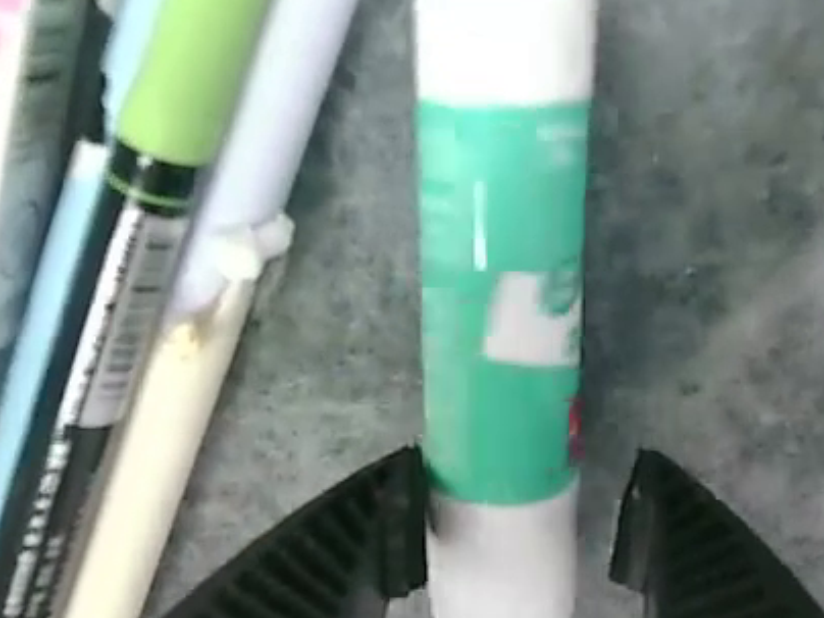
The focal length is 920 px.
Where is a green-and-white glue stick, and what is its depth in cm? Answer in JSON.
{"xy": [502, 45], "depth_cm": 9.2}
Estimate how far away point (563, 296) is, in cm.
10.7
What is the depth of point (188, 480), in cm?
12.5
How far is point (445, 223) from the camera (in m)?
0.104
